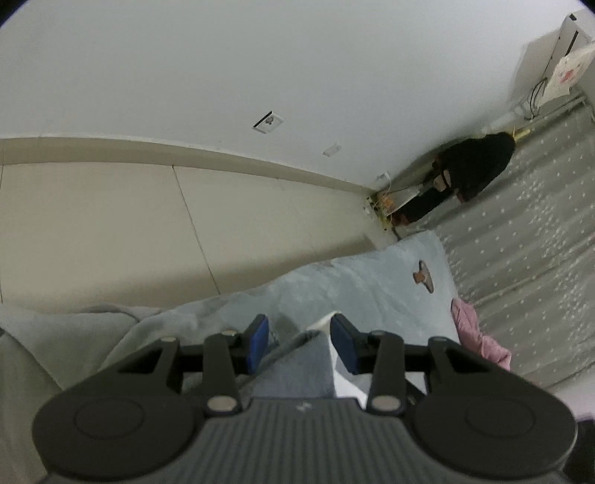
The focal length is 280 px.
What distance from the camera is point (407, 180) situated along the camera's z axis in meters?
2.356

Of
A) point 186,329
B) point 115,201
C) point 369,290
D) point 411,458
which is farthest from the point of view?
point 115,201

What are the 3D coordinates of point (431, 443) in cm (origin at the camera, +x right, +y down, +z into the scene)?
(2.7, 4.0, 4.4)

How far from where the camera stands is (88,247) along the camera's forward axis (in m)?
0.506

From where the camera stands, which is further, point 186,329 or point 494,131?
point 494,131

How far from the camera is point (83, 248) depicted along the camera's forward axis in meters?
0.493

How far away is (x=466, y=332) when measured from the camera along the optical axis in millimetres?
1043

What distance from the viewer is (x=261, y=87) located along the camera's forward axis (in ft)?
2.399

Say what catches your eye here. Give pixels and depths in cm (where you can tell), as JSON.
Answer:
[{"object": "floor", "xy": [111, 231], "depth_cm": 57.0}, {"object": "pink garment", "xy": [479, 342], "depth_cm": 97.6}, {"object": "folded grey garment", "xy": [297, 368]}]

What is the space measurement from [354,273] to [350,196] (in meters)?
1.676

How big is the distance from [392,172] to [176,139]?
177.9 centimetres

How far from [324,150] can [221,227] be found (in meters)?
0.701

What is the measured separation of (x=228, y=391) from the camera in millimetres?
64

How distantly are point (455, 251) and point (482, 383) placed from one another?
2.542 metres

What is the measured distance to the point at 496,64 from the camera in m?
0.992

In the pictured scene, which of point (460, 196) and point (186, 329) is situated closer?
point (186, 329)

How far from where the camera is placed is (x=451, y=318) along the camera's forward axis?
106.2 centimetres

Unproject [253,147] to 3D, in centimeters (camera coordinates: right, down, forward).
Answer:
(-19.8, -42.1, 100.3)
